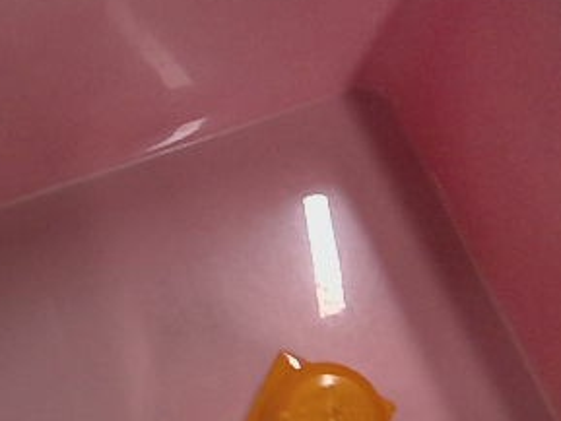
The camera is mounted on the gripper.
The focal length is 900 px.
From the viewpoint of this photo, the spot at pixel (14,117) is 0.23 m away.
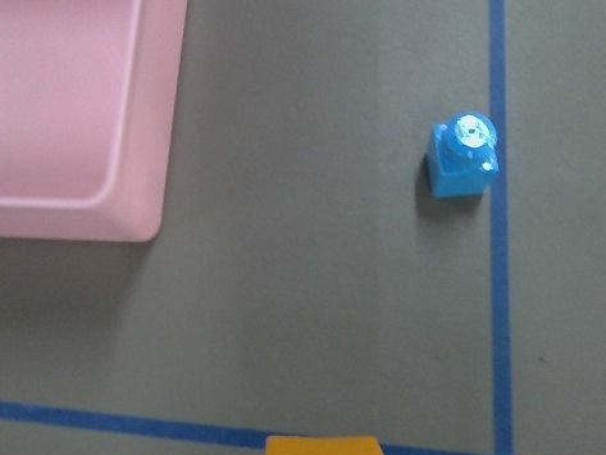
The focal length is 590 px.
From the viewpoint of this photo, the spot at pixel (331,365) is 0.34 m away.
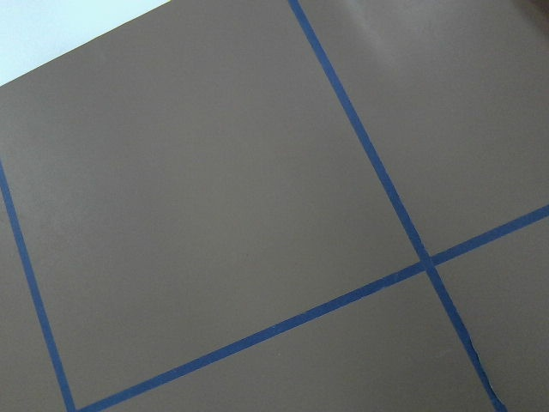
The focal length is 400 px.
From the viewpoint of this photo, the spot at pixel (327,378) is 0.40 m away.
